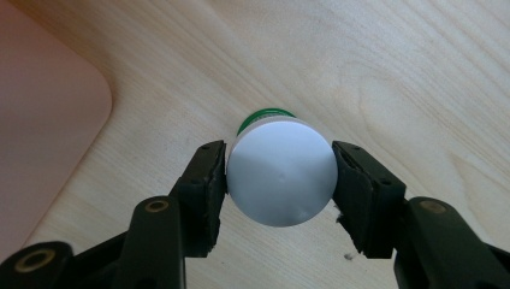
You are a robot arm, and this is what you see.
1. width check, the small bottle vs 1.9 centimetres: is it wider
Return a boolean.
true
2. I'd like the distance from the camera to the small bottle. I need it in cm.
8.5 centimetres, roughly.
